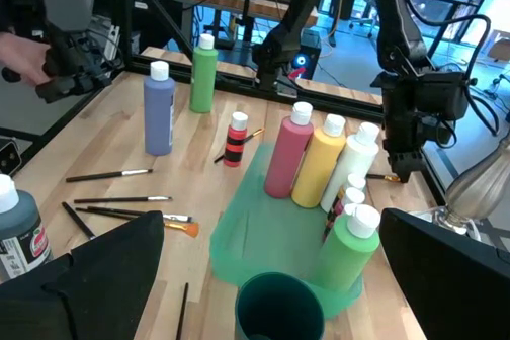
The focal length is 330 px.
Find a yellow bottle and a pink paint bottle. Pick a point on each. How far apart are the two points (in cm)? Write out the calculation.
Yellow bottle: pixel (326, 144), depth ≈ 47.2 cm
Pink paint bottle: pixel (296, 129), depth ≈ 47.6 cm
Offset across the image ≈ 4.7 cm
Depth offset = 47.6 − 47.2 = 0.4 cm
Straight-line distance = √(offset across the image² + depth offset²) = √(4.7² + 0.4²) = 4.7 cm
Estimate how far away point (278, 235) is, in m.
0.500
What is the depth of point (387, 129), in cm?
60.2
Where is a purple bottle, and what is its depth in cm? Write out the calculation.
Pixel: (157, 83)
Edges: (144, 108), (173, 108)
Size in pixels = 173 − 144 = 29 px
Real size ≈ 4.7 cm
Distance from the camera = focal length × real size / size in pixels = 330 × 4.7 / 29 = 53.5 cm
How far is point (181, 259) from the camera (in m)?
0.439
